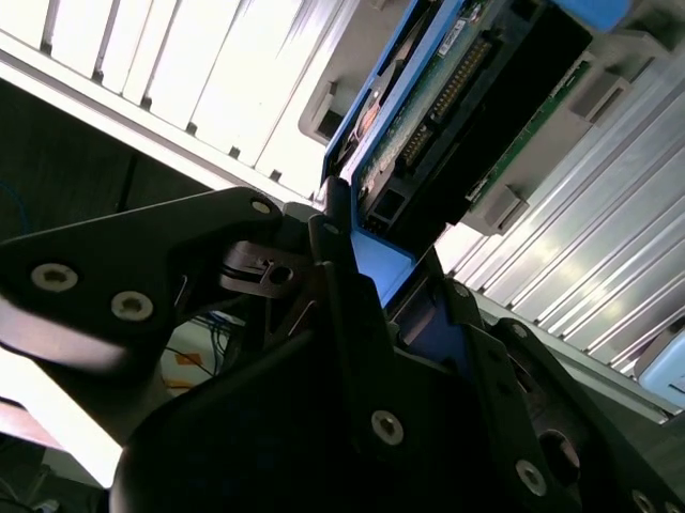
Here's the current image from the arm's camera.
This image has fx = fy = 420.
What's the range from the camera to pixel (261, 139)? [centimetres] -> 35.8 centimetres
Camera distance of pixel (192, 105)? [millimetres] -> 344 millimetres
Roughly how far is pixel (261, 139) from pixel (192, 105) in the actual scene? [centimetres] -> 6.1 centimetres
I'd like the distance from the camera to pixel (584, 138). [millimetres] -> 352 millimetres
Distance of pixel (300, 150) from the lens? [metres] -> 0.362 metres
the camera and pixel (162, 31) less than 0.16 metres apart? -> No
